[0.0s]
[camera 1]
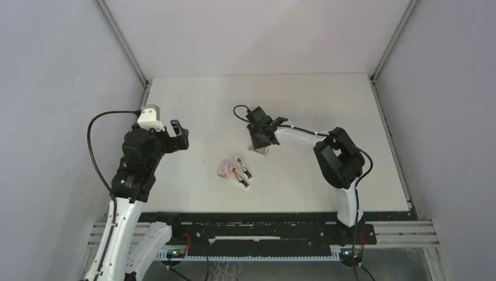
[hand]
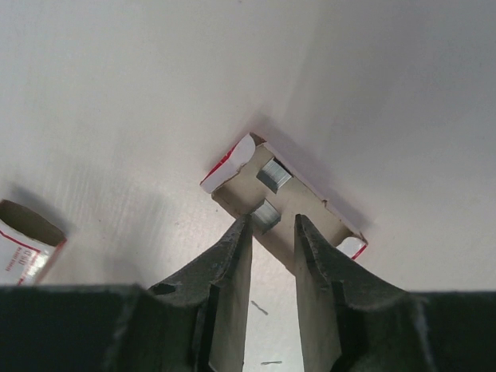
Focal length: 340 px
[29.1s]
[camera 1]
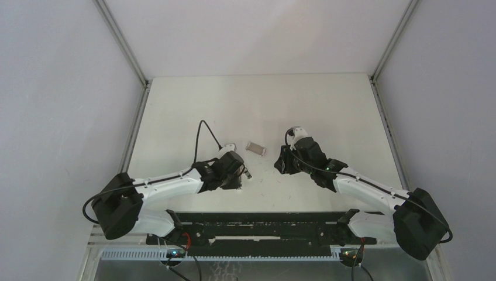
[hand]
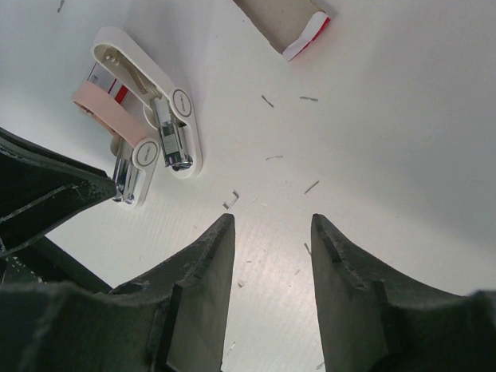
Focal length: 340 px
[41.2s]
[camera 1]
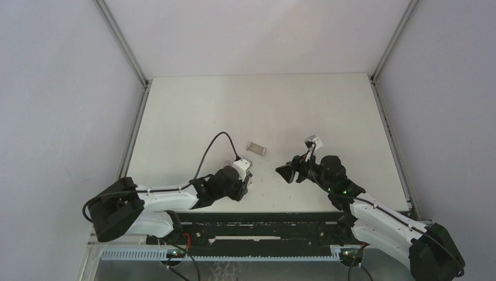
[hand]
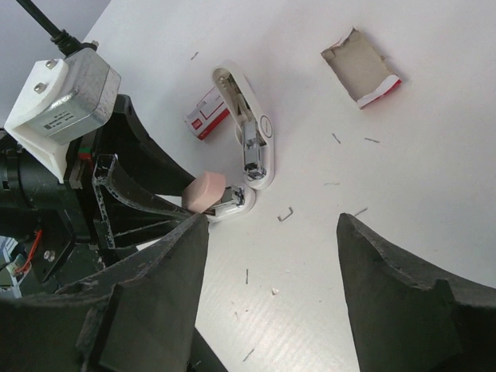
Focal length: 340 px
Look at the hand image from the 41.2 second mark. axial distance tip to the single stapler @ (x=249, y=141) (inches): 5.5
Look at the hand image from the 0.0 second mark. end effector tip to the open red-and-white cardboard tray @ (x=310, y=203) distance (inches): 1.1
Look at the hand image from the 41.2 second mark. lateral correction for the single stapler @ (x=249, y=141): left
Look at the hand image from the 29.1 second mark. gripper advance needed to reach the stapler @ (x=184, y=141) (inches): 4.1
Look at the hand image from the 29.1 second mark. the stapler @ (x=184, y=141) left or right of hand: left
